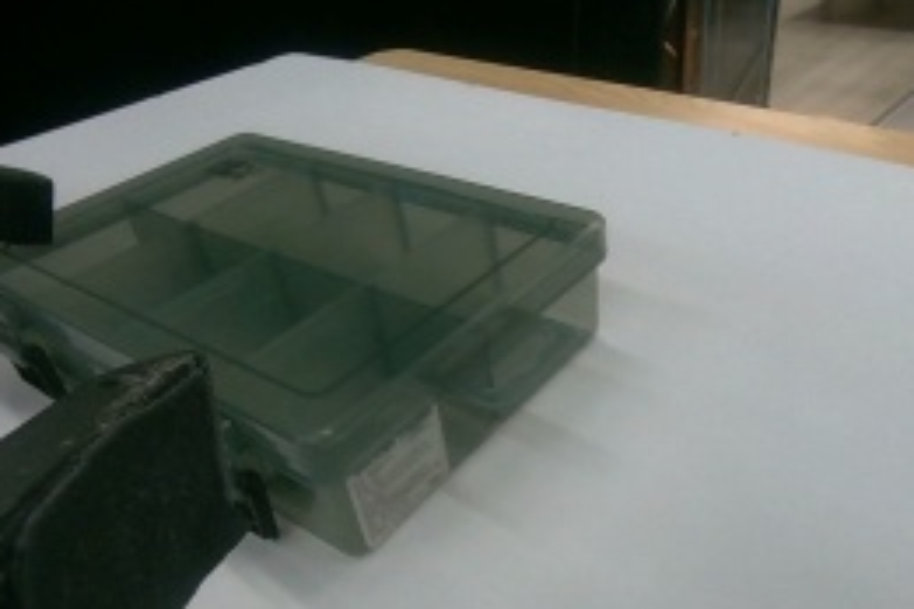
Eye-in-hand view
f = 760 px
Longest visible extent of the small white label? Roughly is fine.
About 33 millimeters
